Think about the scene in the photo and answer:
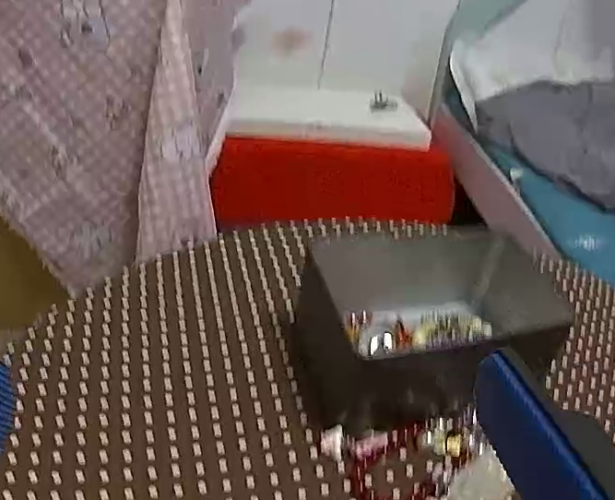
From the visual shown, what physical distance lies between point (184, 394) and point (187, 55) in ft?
2.333

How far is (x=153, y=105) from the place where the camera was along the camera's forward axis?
894mm

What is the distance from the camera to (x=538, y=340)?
0.299 metres

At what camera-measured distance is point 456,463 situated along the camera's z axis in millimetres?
289

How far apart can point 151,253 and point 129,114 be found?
24.3 centimetres

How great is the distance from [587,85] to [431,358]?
61.14 inches

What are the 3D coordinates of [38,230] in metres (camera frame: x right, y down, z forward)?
(-0.516, -0.032, 1.013)

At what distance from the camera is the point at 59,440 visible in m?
0.265

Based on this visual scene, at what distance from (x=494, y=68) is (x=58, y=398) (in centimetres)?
163.6

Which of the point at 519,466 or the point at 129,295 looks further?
the point at 129,295

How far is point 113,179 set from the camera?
974 millimetres

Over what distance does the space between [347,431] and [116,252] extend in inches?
33.34

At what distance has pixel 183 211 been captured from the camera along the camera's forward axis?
0.962 meters

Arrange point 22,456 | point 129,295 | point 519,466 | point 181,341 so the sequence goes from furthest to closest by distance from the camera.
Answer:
point 129,295, point 181,341, point 22,456, point 519,466

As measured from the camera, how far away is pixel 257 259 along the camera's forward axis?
0.419m

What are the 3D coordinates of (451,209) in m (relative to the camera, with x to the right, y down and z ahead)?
(0.417, -0.111, 1.613)

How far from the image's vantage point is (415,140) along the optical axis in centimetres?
151.0

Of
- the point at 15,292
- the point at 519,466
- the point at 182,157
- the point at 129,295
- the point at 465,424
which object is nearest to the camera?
the point at 519,466

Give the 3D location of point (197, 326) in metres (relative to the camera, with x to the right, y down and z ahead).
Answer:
(-0.068, 0.048, 0.353)

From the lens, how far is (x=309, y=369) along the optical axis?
1.077 ft

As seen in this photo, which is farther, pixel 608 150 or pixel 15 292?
pixel 608 150

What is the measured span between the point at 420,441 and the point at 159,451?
0.139 meters

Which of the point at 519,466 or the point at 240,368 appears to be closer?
the point at 519,466
